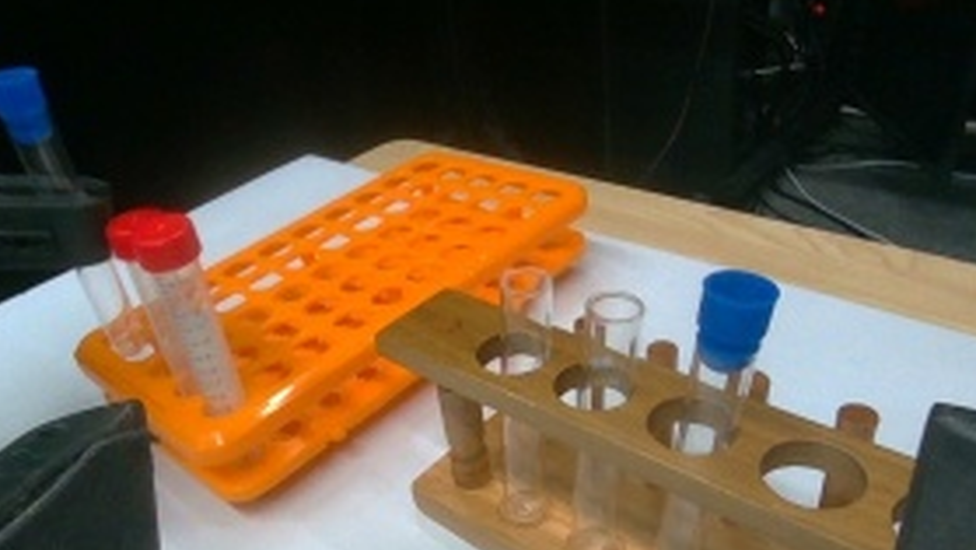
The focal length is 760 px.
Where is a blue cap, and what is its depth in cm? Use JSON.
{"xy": [739, 296], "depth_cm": 16.6}
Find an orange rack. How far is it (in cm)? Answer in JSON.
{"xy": [449, 218], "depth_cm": 39.6}
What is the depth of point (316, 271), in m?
0.374
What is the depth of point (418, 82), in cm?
163.2
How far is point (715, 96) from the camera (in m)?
1.482
